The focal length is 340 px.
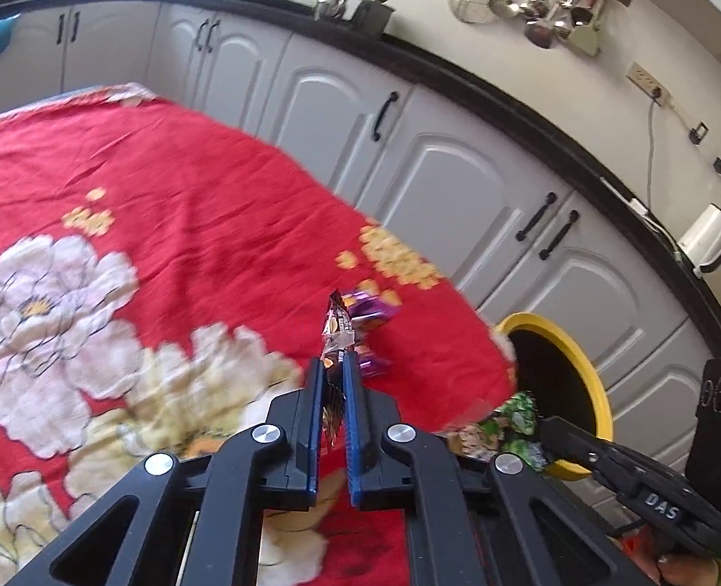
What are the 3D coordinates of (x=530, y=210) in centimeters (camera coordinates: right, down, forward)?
(35.2, -16.6, 63.3)

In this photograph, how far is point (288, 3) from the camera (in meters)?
0.911

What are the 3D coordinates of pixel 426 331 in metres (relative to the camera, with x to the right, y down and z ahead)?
(0.059, 0.034, 0.297)

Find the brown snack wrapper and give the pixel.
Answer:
[335,330]

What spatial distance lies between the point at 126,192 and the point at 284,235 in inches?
6.05

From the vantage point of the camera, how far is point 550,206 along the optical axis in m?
0.603

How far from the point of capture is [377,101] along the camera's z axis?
0.703 meters

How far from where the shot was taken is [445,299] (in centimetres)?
32.6

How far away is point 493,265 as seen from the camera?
0.728 meters

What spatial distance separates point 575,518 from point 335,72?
896 millimetres

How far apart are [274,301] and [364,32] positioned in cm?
123.9

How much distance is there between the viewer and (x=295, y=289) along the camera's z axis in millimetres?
265

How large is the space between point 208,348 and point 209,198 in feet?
0.526

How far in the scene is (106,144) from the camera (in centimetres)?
27.7

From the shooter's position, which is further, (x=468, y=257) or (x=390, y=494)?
(x=468, y=257)

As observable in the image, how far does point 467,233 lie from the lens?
731 millimetres

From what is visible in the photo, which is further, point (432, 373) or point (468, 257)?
point (468, 257)

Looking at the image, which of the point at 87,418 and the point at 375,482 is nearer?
the point at 375,482
